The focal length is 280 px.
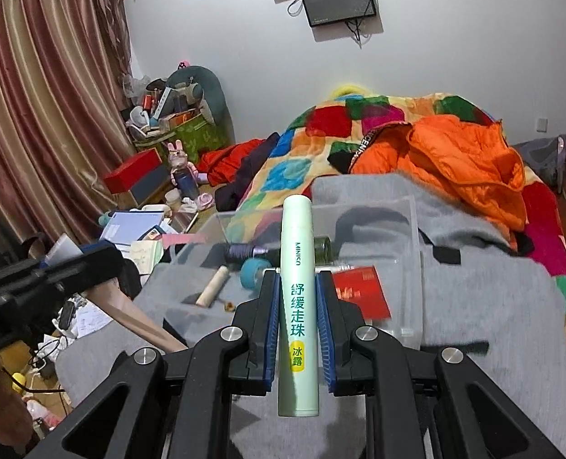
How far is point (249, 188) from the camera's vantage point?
83.3 cm

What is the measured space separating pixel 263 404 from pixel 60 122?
2003 mm

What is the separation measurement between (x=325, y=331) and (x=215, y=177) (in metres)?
1.292

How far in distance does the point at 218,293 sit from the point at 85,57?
2.088 meters

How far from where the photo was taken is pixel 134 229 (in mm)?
935

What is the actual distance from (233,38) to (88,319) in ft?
5.892

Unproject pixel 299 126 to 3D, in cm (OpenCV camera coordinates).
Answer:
(5.3, -34.2, 88.4)

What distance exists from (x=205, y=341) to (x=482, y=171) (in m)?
0.543

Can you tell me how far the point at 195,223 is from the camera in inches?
42.15

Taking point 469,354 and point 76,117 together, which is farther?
point 76,117

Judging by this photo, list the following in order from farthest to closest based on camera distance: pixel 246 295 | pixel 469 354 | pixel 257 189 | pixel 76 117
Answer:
pixel 76 117
pixel 257 189
pixel 246 295
pixel 469 354

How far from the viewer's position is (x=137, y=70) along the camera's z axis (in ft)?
6.094

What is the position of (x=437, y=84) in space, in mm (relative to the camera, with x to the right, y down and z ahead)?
(921, -854, 1320)

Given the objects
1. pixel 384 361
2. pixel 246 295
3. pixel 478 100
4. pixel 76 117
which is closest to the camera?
pixel 384 361

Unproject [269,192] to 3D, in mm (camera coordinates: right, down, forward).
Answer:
(-36, -96, 733)

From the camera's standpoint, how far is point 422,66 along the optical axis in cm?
128.3

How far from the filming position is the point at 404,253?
0.299 m

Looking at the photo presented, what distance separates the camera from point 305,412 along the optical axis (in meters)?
0.082

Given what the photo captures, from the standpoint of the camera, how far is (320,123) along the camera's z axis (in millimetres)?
848

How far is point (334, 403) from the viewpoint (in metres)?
0.195

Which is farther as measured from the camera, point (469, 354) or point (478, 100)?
point (478, 100)

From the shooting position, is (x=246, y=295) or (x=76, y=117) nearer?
(x=246, y=295)

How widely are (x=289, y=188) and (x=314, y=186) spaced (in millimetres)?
224
